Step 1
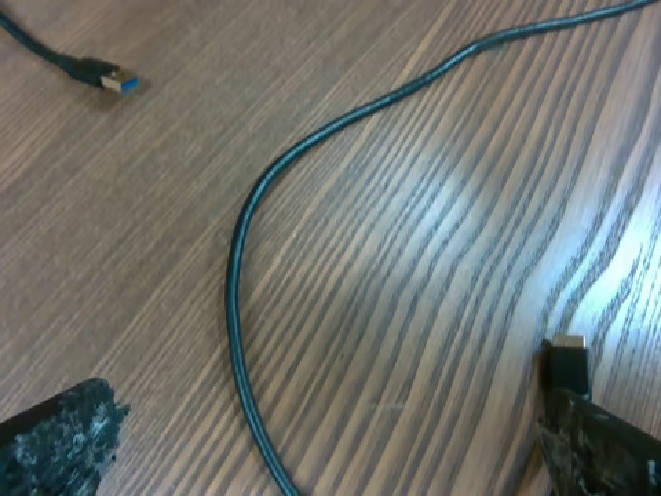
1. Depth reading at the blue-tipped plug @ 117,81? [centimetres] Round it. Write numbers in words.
Twenty-one centimetres
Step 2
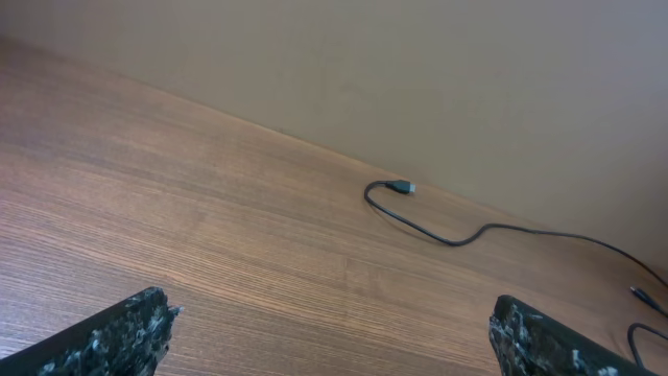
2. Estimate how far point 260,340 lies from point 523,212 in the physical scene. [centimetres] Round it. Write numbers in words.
Sixty-two centimetres
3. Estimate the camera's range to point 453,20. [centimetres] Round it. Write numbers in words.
Fifty-two centimetres
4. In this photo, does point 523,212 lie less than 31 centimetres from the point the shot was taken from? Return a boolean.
False
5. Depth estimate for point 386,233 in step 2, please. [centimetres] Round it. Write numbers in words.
Forty-six centimetres
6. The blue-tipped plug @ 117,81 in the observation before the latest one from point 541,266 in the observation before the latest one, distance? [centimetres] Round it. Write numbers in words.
Twenty-one centimetres
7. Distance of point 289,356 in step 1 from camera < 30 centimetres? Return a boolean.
True
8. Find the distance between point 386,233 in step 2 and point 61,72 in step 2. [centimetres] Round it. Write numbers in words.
Fifty-four centimetres
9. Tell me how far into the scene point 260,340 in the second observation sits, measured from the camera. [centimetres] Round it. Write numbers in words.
Twenty-seven centimetres
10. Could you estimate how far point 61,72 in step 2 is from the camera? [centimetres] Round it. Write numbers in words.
Fifty-one centimetres
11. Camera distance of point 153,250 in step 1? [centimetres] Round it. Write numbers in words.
Nineteen centimetres
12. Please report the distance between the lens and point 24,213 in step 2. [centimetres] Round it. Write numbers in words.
Twenty-eight centimetres
